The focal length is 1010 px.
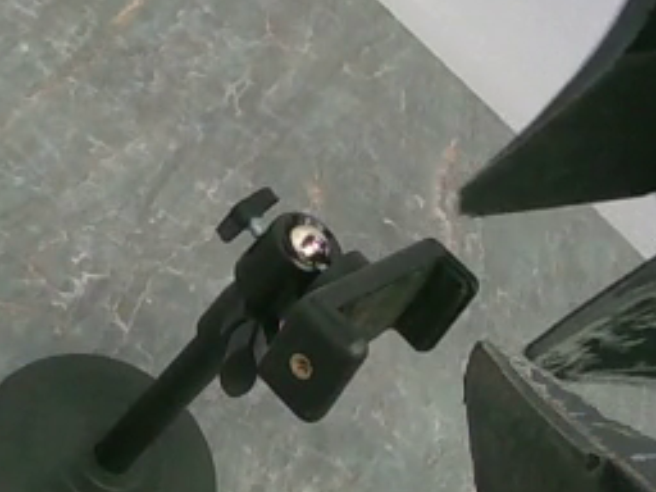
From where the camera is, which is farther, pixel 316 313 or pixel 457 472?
pixel 457 472

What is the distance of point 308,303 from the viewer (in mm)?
289

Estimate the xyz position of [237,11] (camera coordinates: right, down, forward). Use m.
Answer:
(-0.067, -0.171, 0.728)

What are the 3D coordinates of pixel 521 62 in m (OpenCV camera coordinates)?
(0.163, -0.156, 0.871)

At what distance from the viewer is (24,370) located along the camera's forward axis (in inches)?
16.83

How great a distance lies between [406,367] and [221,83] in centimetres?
22.4

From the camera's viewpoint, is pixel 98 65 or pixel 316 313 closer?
pixel 316 313

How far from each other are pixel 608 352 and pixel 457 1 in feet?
2.00

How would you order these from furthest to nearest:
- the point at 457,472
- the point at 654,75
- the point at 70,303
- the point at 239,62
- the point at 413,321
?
the point at 239,62, the point at 457,472, the point at 70,303, the point at 654,75, the point at 413,321

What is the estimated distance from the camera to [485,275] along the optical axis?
702 millimetres

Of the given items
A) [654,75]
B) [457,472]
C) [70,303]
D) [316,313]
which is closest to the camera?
[316,313]

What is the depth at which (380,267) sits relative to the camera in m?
0.31

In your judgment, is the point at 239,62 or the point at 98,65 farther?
the point at 239,62

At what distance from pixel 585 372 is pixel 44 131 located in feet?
1.11

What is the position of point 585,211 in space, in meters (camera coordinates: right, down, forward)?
(0.208, -0.028, 0.841)

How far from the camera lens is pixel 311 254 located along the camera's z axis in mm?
321

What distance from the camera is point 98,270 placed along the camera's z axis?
1.649ft

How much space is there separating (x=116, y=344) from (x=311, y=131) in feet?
0.85

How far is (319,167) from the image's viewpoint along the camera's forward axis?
667 millimetres

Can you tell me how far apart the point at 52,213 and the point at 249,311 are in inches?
8.59

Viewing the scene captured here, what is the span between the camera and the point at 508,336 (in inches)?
26.48

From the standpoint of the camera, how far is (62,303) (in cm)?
47.7

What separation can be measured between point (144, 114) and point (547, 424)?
0.51 m
